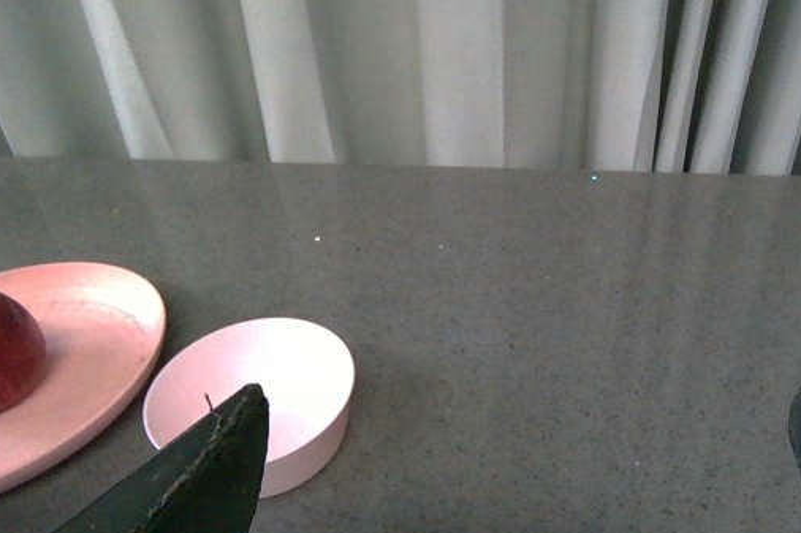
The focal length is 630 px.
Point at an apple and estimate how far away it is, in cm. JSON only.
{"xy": [0, 350], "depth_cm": 38.8}
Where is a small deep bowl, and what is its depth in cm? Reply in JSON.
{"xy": [306, 380], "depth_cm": 41.7}
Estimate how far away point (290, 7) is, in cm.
63.7
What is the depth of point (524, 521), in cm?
34.3
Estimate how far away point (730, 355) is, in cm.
45.6
